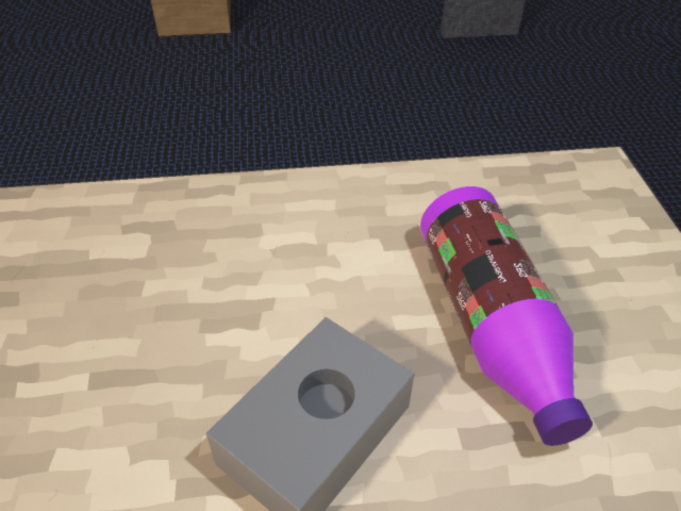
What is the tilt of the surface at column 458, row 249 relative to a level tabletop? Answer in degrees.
46
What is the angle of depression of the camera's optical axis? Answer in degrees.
46
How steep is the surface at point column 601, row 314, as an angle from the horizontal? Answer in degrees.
0
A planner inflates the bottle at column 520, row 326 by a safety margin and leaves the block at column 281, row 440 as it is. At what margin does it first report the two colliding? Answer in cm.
4.6
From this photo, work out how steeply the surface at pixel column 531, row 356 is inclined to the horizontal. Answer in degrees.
34
